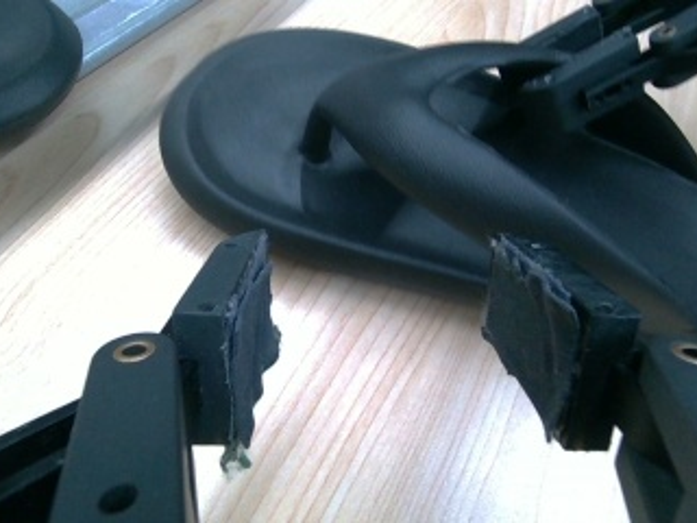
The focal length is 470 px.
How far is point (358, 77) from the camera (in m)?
0.15
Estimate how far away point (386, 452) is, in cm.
16.5
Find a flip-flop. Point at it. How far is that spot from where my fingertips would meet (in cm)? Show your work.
Where the fingertips would meet: pixel (375, 269), depth ≈ 11.2 cm
Flip-flop: pixel (306, 138), depth ≈ 18.1 cm
Forward = object depth − fingertip depth = 18.1 − 11.2 = 6.9 cm
Right of the fingertips ≈ -2.0 cm
Down from the fingertips ≈ -4.9 cm
Total distance = √(forward² + right² + down²) = √(6.9² + (-2.0)² + (-4.9)²) = 8.7 cm
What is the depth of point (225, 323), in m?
0.07
